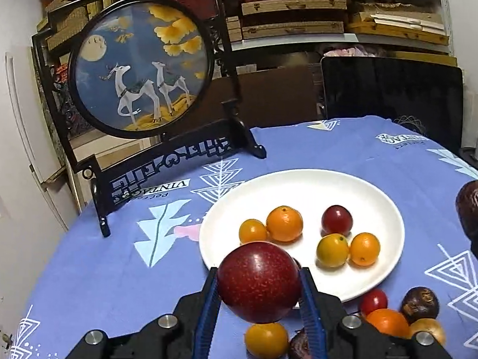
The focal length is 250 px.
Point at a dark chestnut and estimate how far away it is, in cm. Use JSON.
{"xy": [421, 304], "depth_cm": 19.0}
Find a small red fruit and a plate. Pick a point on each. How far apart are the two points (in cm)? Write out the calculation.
Small red fruit: pixel (337, 219), depth ≈ 28.7 cm
Plate: pixel (306, 190), depth ≈ 39.3 cm
Offset across the image ≈ 4.7 cm
Depth offset = 39.3 - 28.7 = 10.6 cm
Distance = sqrt(offset across the image^2 + depth offset^2) = sqrt(4.7^2 + 10.6^2) = 11.6 cm
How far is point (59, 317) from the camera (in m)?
0.244
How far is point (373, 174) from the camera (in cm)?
42.1
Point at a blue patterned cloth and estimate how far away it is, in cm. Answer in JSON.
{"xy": [101, 293], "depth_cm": 28.5}
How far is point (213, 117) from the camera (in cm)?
118.5
